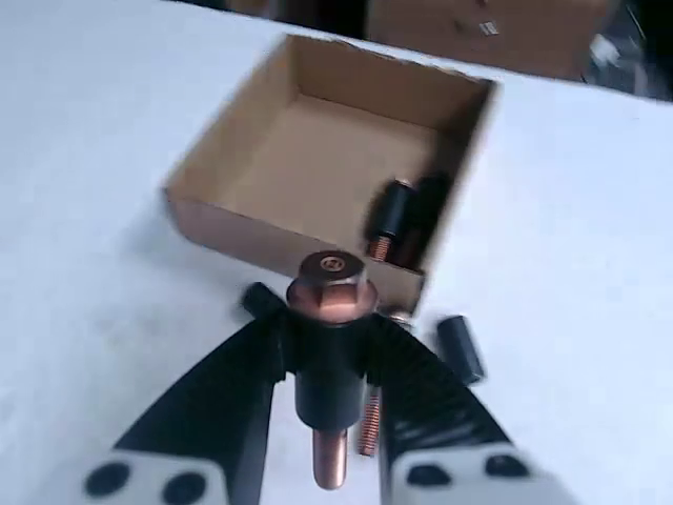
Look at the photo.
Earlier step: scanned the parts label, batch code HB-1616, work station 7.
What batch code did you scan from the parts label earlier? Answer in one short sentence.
The batch code was HB-1616.
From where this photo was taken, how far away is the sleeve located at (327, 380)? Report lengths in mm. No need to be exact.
129 mm
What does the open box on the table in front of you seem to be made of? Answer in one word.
Cardboard
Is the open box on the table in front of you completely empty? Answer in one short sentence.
No, there is at least one part inside the box.
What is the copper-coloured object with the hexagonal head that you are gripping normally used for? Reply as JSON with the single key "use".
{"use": "fastening parts together"}
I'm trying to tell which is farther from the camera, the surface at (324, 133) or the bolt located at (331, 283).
the surface at (324, 133)
